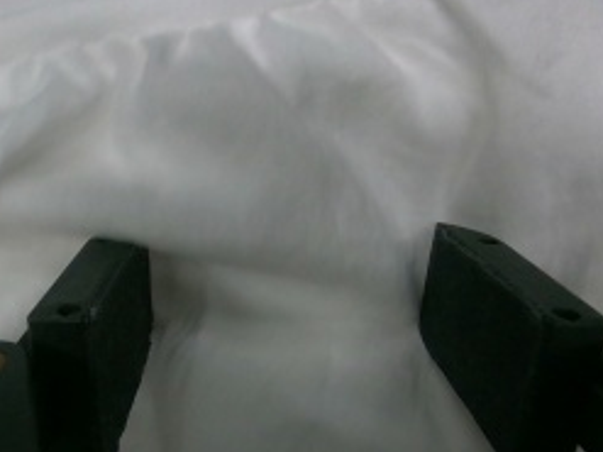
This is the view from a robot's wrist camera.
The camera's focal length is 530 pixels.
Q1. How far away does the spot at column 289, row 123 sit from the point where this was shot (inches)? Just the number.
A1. 4.7

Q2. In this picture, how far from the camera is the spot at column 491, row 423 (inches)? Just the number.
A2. 3.2

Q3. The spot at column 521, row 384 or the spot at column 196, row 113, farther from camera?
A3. spot at column 196, row 113

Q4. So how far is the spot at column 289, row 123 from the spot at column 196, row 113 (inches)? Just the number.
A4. 0.8

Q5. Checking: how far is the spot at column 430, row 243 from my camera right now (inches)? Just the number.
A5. 4.2

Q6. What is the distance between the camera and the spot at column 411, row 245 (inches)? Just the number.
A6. 4.3

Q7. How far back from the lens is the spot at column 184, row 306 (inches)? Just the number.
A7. 4.0

